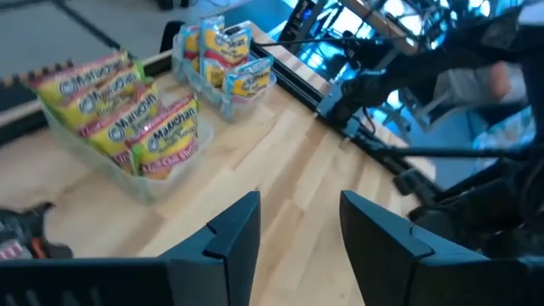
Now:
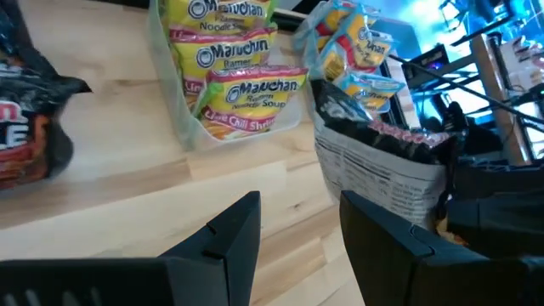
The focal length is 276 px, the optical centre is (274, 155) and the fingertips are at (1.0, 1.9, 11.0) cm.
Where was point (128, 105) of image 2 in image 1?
[85, 201]
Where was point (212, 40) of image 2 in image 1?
[113, 118]
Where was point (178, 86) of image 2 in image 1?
[111, 164]
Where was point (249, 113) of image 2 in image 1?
[174, 149]
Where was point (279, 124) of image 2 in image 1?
[201, 142]
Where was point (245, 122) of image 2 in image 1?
[175, 157]
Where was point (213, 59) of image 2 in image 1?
[123, 131]
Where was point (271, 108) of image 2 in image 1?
[187, 135]
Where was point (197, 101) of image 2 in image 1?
[132, 165]
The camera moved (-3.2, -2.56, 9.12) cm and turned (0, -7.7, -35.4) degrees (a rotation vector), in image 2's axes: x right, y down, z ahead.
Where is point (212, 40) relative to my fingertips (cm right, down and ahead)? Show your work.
Same point in image 1: (113, 118)
Lens distortion: small
Corrected for the turn = (113, 118) rotated by (0, 7.7, 35.4) degrees = (204, 49)
Disparity in y = 49 - 40 = 9 px, too small to triangulate
Depth ≈ 27.9 cm
Right of the camera = (x - centre x) · depth / focal length = (212 - 274) · 27.9 / 276 = -6.3 cm
Down from the camera = (y - centre y) · depth / focal length = (40 - 155) · 27.9 / 276 = -11.6 cm
From the fingertips = (right, down, depth) - fingertips = (-6.3, -11.6, 27.9) - (1.0, 1.9, 11.0) = (-7.3, -13.5, 16.9) cm
Is that point where the fingertips would close? no
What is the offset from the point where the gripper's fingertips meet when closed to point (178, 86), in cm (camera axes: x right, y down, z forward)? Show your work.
Same point in image 1: (111, 164)
Lens distortion: small
Corrected for the turn = (111, 164) rotated by (0, 7.7, 35.4) degrees = (178, 84)
Disparity in y = 84 - 86 = -2 px, too small to triangulate
Depth ≈ 28.3 cm
Right of the camera = (x - centre x) · depth / focal length = (178 - 274) · 28.3 / 276 = -9.8 cm
Down from the camera = (y - centre y) · depth / focal length = (86 - 155) · 28.3 / 276 = -7.1 cm
From the fingertips = (right, down, depth) - fingertips = (-9.8, -7.1, 28.3) - (1.0, 1.9, 11.0) = (-10.8, -9.0, 17.3) cm
Is that point where the fingertips would close? no
